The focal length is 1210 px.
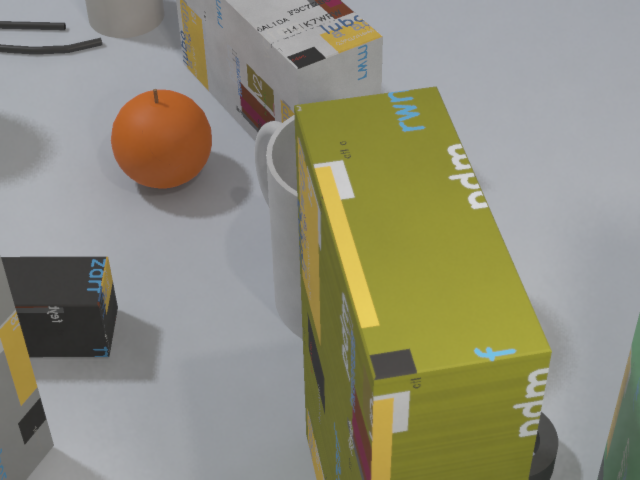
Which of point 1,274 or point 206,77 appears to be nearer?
point 1,274

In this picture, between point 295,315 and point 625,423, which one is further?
point 295,315

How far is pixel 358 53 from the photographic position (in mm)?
760

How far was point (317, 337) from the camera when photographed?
54.5 centimetres

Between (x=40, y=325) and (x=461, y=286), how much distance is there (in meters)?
0.335

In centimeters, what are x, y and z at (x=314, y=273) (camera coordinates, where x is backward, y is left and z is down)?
(-52.1, 0.2, 1.4)

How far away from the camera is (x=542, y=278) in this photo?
2.462 ft

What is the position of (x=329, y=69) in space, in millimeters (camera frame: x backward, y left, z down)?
(-754, -6, -106)

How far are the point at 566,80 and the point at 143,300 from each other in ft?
1.189

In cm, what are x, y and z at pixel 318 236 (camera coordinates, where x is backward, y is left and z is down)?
(-48.9, 0.1, -0.1)

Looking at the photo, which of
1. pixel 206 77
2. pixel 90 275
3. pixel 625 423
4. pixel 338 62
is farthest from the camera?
pixel 206 77

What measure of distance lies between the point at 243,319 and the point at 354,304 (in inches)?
12.28

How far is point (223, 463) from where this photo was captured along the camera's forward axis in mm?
656

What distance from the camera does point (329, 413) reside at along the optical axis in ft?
1.777

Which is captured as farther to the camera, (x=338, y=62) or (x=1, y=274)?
(x=338, y=62)

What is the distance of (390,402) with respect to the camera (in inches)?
16.19

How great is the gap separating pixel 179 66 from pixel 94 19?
0.084 metres

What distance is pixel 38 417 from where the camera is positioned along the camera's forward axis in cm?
63.8

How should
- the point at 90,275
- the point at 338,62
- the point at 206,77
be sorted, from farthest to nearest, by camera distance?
the point at 206,77 > the point at 338,62 > the point at 90,275

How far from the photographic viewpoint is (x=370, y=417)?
16.56 inches

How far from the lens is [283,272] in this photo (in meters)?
0.693

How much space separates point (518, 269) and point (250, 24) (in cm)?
23.1
